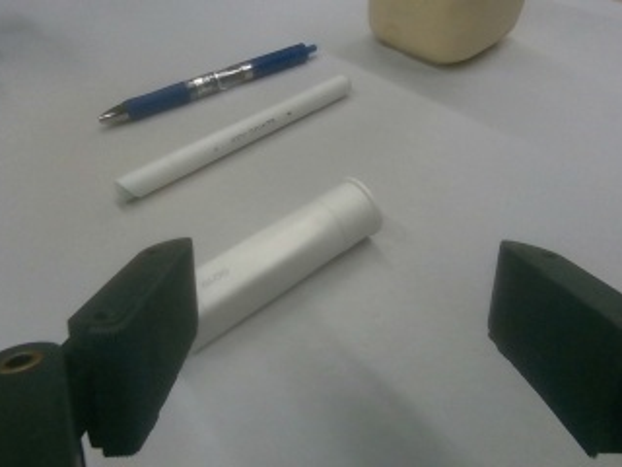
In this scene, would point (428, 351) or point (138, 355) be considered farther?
point (428, 351)

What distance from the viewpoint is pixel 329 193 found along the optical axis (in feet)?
0.567

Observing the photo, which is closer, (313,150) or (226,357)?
(226,357)

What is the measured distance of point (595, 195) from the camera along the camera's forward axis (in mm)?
200

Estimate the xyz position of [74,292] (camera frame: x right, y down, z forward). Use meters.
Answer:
(-0.097, 0.024, 0.171)

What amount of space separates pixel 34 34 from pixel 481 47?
1.122 feet

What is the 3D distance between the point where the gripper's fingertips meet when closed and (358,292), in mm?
60

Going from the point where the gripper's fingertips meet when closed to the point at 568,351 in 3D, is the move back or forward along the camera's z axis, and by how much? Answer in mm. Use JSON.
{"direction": "back", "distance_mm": 37}

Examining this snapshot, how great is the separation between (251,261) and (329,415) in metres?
0.060

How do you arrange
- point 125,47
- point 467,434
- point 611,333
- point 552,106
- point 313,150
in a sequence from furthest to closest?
point 125,47
point 552,106
point 313,150
point 467,434
point 611,333

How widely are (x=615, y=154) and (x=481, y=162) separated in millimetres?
70

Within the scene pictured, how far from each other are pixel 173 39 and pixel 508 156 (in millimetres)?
253

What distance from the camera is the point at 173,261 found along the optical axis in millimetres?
83

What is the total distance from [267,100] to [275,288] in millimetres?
145

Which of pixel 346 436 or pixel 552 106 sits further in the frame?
pixel 552 106

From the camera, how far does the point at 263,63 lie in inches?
10.84

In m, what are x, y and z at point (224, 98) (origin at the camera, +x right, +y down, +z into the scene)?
(-0.054, -0.085, 0.264)

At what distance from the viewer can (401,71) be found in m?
0.281

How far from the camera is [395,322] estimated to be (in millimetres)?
160

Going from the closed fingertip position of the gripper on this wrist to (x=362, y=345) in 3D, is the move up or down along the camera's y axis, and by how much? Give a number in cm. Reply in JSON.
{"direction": "down", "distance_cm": 3.4}

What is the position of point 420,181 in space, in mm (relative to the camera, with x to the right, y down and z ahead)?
(54, -25, 210)

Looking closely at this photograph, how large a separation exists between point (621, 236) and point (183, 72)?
267 millimetres

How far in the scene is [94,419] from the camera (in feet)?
0.214

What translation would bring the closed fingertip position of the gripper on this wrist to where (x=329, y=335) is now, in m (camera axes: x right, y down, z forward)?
(0.000, 0.031, 0.044)

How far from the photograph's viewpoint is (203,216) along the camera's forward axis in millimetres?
198

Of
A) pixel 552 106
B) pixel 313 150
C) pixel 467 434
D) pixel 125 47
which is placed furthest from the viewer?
pixel 125 47

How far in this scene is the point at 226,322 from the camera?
15.5cm
